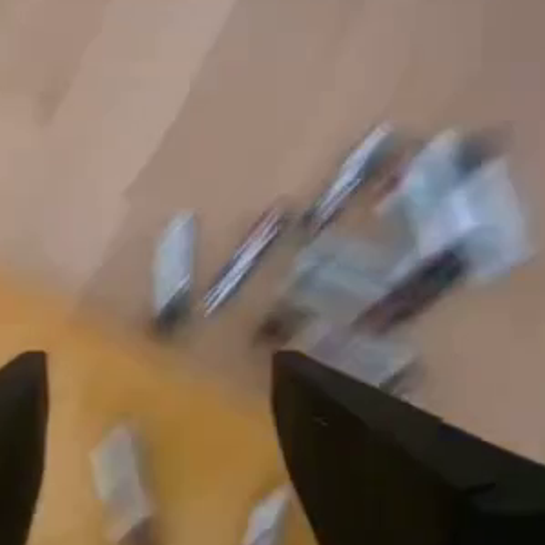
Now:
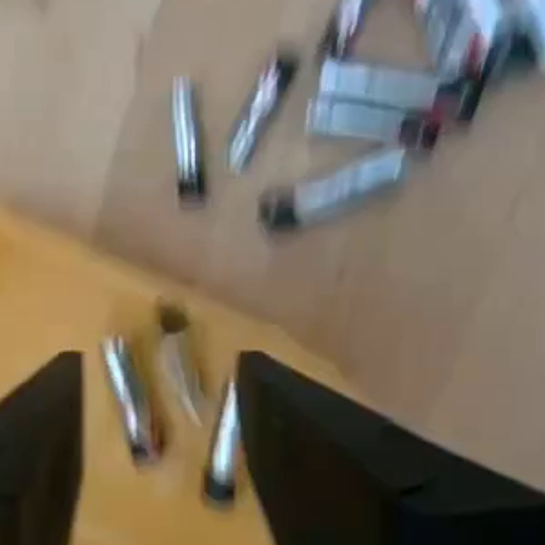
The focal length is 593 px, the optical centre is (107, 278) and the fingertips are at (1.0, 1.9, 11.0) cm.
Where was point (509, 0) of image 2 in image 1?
[455, 224]
